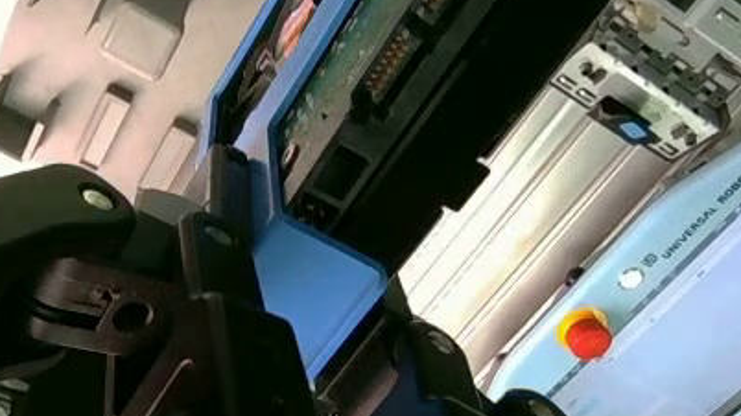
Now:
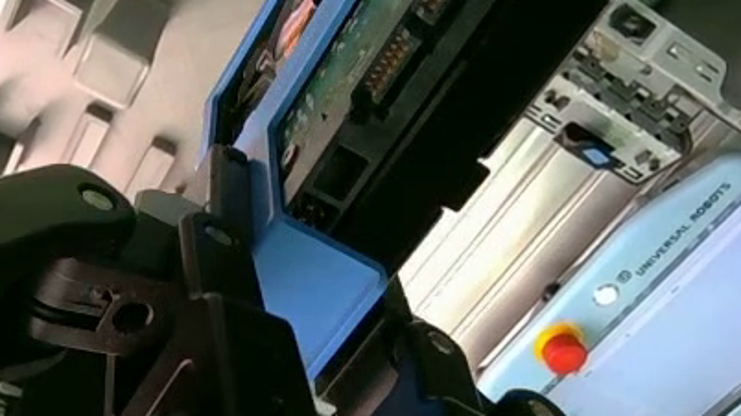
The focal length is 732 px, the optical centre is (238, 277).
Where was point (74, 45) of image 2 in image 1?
[96, 22]
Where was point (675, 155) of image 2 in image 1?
[712, 130]
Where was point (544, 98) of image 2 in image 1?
[578, 74]
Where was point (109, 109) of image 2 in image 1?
[131, 88]
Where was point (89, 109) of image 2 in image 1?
[109, 89]
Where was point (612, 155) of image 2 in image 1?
[649, 129]
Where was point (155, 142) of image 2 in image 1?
[176, 123]
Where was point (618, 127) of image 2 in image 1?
[655, 101]
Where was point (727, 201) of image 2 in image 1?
out of view
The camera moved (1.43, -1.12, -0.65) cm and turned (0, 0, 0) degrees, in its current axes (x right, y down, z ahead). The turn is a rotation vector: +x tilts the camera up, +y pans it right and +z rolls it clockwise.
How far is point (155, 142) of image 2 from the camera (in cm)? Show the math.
Same point in image 1: (176, 123)
Lens distortion: small
Without the rotation = (176, 123) rotated by (0, 0, 0) degrees = (176, 123)
Parallax in x = 176 - 155 = 21 px
Pixels from centre = 176 - 238 = -62 px
Depth = (focal length * move right - pixels from centre * move ahead) / parallax = (732 * 1.43 - (-62) * (-0.65)) / 21 = (1046.76 - 40.3) / 21 = 1006.46 / 21 = 47.9 cm
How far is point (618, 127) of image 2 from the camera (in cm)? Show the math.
Same point in image 1: (655, 101)
Lens distortion: small
Without the rotation = (655, 101) rotated by (0, 0, 0) degrees = (655, 101)
Parallax in x = 655 - 618 = 37 px
Pixels from centre = 655 - 238 = 417 px
Depth = (focal length * move right - pixels from centre * move ahead) / parallax = (732 * 1.43 - 417 * (-0.65)) / 37 = (1046.76 - (-271.05)) / 37 = 1317.81 / 37 = 35.6 cm
